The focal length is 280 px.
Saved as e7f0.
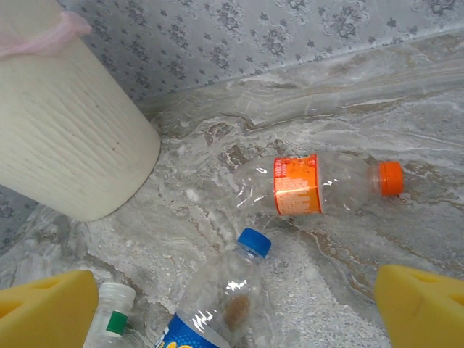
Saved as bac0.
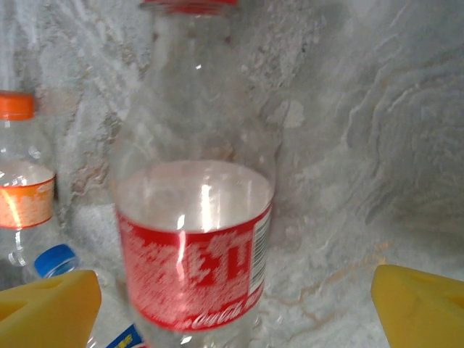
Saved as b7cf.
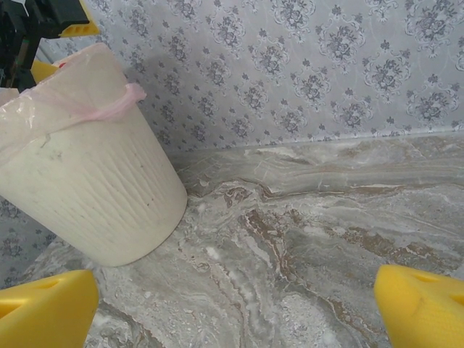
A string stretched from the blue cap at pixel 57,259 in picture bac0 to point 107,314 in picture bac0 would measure 11 cm.
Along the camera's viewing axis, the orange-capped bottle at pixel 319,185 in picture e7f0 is 25 cm out.
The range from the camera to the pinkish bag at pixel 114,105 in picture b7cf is 38 cm.
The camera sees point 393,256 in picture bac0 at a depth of 11 cm.
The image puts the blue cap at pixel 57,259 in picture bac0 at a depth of 24 cm.
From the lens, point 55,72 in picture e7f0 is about 34 cm away.
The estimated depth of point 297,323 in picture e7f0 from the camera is 24 cm.
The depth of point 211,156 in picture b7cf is 65 cm.
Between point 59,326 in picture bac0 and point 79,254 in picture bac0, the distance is 26 cm.
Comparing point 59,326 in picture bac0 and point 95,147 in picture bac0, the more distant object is point 95,147 in picture bac0.
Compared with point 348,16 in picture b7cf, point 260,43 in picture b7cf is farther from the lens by 8 cm.
